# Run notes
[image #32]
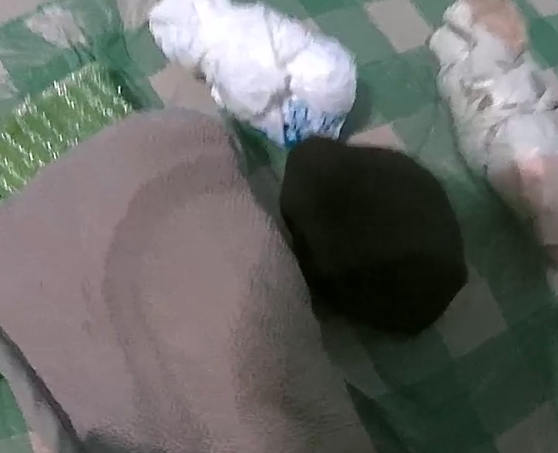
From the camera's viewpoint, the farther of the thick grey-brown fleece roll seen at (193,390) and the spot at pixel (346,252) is the spot at pixel (346,252).
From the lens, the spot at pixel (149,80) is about 0.210m away.
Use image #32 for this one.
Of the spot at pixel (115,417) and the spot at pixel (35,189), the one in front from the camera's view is the spot at pixel (115,417).
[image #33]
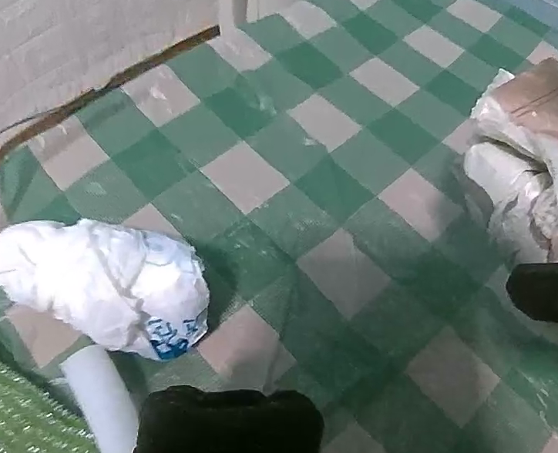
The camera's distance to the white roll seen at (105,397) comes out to 0.155m.
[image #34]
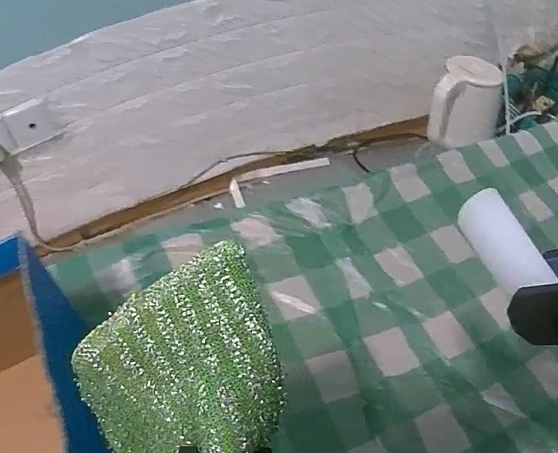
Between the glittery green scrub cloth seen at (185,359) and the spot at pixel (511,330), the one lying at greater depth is the spot at pixel (511,330).
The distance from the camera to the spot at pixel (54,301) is 0.268m.
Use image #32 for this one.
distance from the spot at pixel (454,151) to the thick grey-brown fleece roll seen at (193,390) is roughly 0.157m
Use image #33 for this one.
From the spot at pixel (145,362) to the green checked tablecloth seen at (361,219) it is 0.119m.
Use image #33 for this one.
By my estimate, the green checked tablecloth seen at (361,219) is 0.226m from the camera.
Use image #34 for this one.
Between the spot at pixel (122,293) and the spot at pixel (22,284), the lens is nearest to the spot at pixel (22,284).
